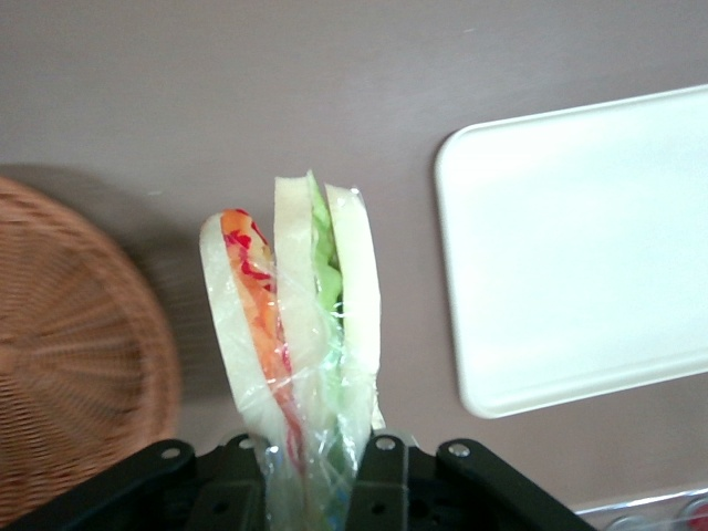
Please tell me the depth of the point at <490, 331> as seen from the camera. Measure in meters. 0.388 m
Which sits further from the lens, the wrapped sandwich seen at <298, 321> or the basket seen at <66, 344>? the basket
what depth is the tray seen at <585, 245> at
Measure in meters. 0.379 m
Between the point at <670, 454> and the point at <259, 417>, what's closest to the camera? the point at <259, 417>
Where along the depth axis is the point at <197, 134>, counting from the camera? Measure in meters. 0.325 m
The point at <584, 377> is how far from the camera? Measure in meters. 0.413 m
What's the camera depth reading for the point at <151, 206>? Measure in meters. 0.334 m
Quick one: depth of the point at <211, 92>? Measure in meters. 0.319 m
